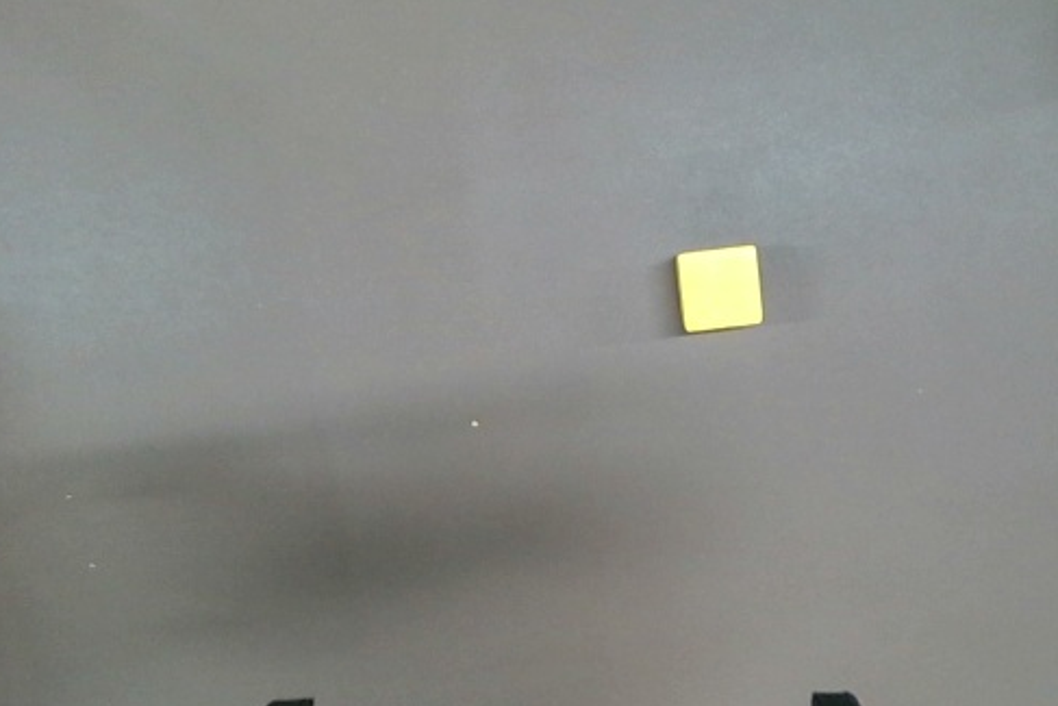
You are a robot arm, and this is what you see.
need width of the yellow block @ 718,281
[A] 10.2cm
[B] 4.9cm
[C] 21.6cm
[D] 45.5cm
[B] 4.9cm

Distance of the yellow block @ 718,281 from the lens?
[A] 30.0cm
[B] 17.1cm
[C] 52.7cm
[D] 92.4cm
[C] 52.7cm

